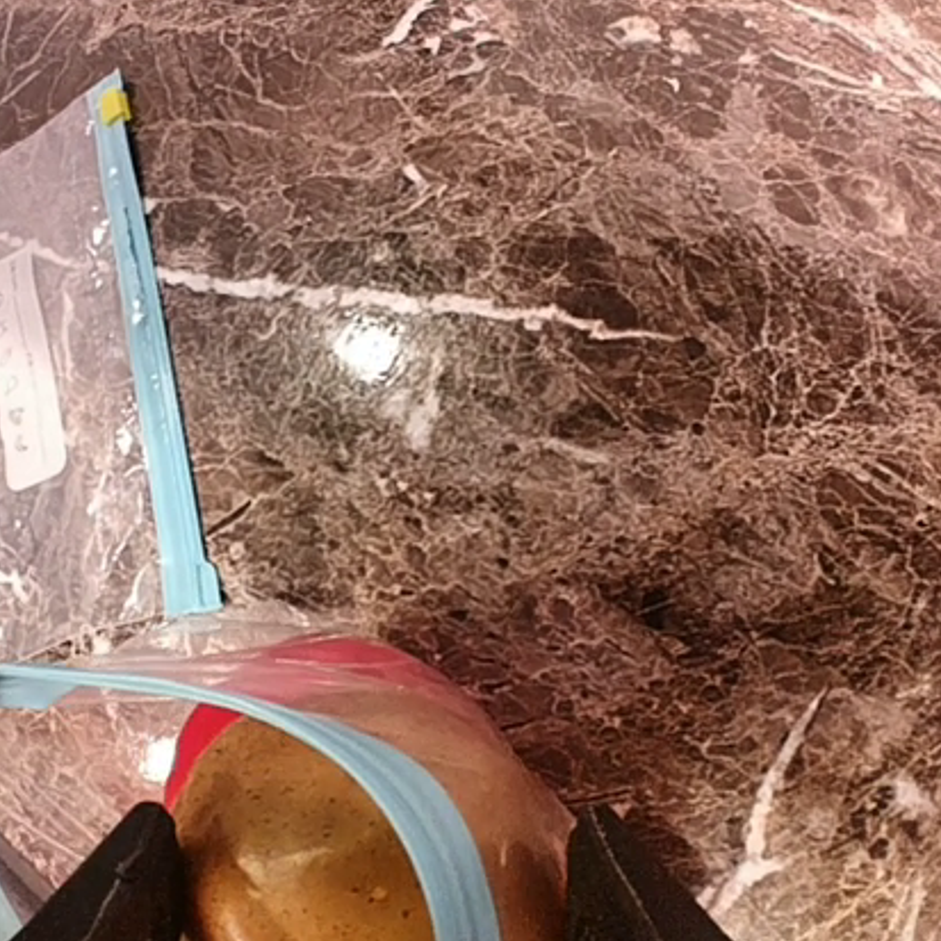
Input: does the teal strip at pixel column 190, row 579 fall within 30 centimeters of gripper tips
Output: Yes.
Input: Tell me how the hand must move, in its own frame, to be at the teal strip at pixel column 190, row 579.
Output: 5.3 centimeters left, 3.9 centimeters down, 11.8 centimeters forward.
